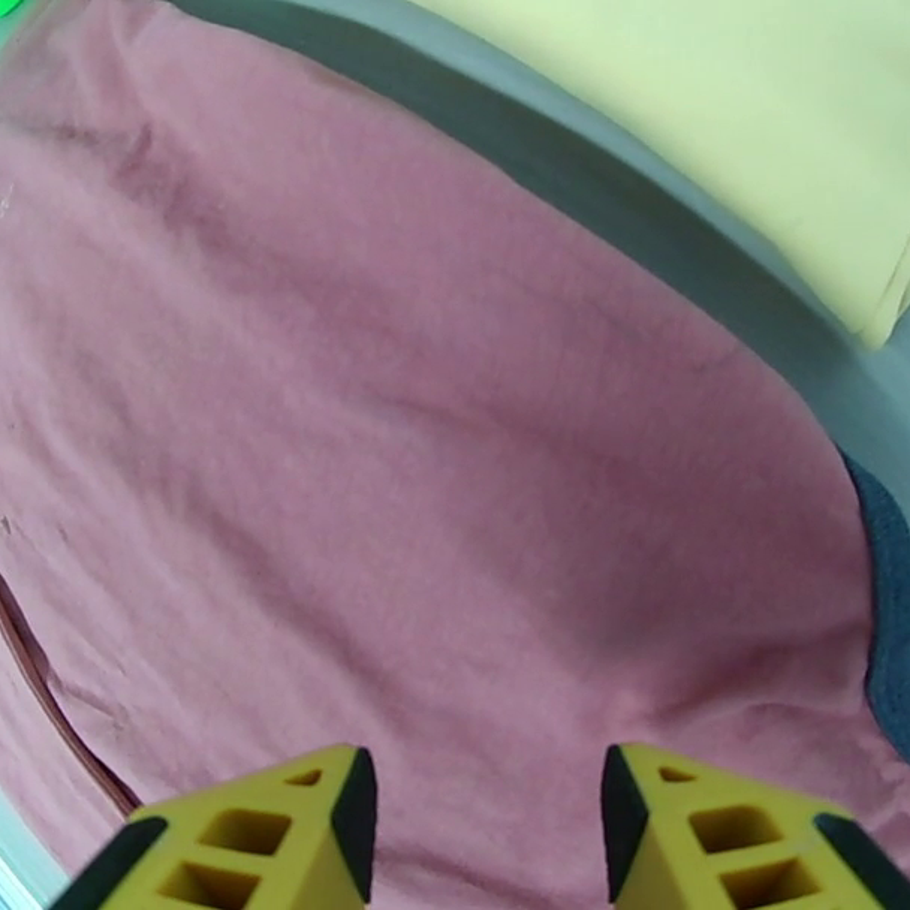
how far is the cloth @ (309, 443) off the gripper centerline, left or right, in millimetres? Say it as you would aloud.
Fifty-two millimetres to the left.
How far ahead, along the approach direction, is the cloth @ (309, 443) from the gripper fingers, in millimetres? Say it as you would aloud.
Eighty-eight millimetres.
